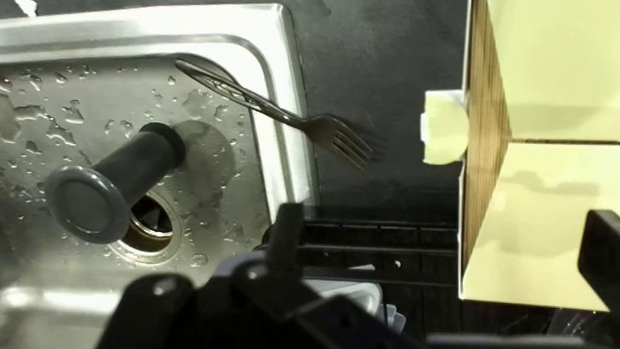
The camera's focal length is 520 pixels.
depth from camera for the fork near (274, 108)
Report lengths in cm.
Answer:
It's 37.1 cm away.
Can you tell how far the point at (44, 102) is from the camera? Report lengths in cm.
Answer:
Its depth is about 58.8 cm.
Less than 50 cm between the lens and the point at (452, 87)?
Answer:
yes
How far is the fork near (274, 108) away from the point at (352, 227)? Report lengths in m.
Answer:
approx 0.103 m
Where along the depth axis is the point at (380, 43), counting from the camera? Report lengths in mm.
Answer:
About 334 mm.
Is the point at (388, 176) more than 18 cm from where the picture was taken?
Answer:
yes
